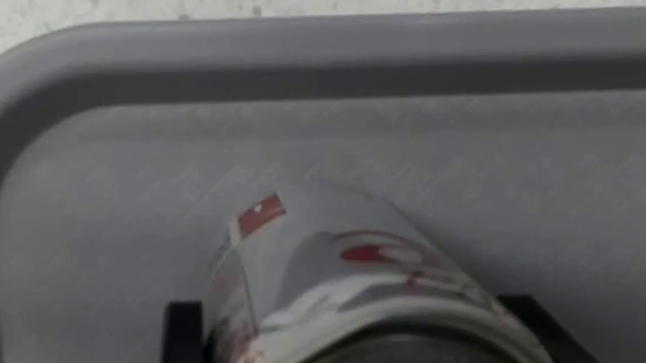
Q: Guess how far the can located at (362, 298) is from the lens.
(A) 13.7 cm (B) 7.3 cm
A: A
Q: Looking at this photo, what's the depth of the spot at pixel (312, 232)?
(A) 17.4 cm (B) 9.9 cm
A: A
Q: From where this photo was taken, how far away is the spot at pixel (141, 28)?
(A) 29.0 cm (B) 19.9 cm
A: B
Q: Distance between the spot at pixel (140, 142) and the can located at (362, 298) please
(A) 28.2 cm (B) 10.1 cm (C) 16.9 cm
A: B
Q: In this photo, does the spot at pixel (372, 42) lie less than 47 cm from the point the shot was taken from?
(A) Yes (B) No
A: A
Q: Distance of the spot at pixel (140, 142) from the lens?
(A) 47.3 cm (B) 21.7 cm
A: B
